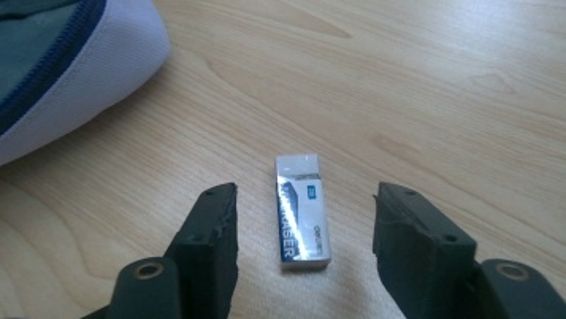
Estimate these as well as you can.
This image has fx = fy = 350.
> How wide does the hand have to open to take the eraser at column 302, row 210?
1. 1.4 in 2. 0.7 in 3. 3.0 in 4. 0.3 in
2. 0.7 in
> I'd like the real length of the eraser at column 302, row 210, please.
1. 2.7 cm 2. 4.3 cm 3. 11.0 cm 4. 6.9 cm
2. 4.3 cm
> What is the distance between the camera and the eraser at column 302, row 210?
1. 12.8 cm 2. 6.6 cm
1. 12.8 cm
